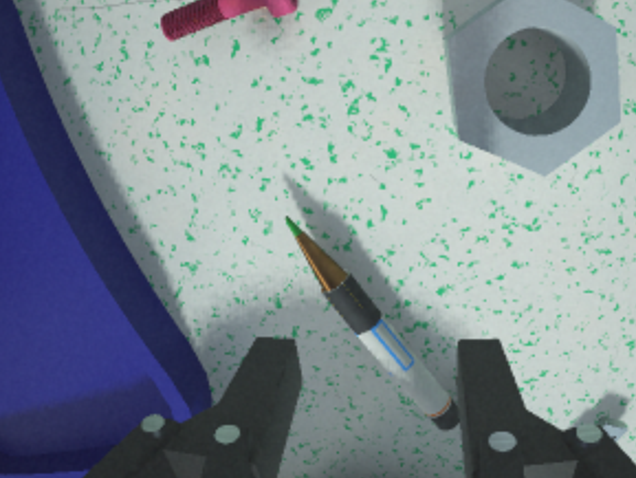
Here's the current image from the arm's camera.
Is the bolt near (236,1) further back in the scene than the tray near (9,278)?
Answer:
Nope.
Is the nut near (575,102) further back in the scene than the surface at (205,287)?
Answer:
Nope.
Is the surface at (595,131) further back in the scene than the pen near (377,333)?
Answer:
Nope.
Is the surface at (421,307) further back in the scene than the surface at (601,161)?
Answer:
Yep.
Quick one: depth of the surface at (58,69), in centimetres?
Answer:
13.7 cm.
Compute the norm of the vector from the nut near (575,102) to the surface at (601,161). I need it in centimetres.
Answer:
2.7 cm.
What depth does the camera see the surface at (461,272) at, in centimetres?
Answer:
14.0 cm.
